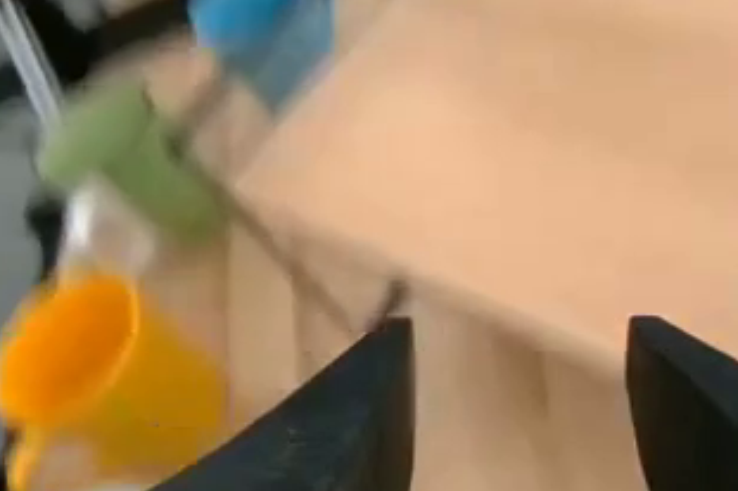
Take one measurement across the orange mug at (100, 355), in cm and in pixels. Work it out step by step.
Real size ≈ 11.4 cm
Edges: (85, 277), (125, 476)
Size in pixels = √((125 - 85)² + (476 - 277)²) = 203 px
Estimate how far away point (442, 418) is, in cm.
40.5
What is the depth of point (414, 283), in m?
0.29
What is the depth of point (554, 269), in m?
0.27
